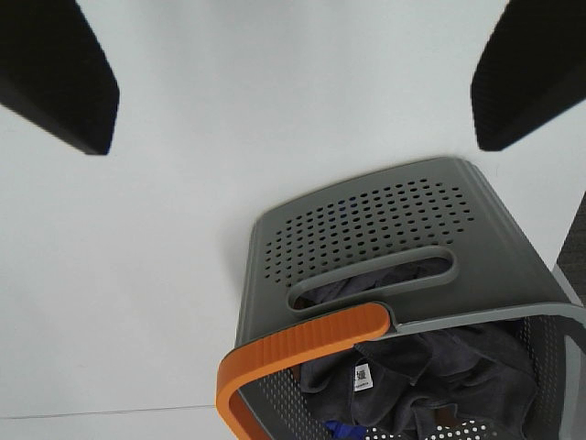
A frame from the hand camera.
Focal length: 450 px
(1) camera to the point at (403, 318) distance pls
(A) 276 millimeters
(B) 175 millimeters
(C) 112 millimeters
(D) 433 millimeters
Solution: A
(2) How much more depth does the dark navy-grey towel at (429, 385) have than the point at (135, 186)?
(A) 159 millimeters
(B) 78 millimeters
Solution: B
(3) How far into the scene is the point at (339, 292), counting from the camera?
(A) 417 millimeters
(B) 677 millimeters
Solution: A
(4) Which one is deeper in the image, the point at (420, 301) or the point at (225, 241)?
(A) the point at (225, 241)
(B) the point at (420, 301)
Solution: A
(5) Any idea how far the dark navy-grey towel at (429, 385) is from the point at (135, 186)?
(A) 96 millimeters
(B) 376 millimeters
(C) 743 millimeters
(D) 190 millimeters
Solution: B
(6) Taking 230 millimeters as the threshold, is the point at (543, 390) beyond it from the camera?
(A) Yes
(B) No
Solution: A
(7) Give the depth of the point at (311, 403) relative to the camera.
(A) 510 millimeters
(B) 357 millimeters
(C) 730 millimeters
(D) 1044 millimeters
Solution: A
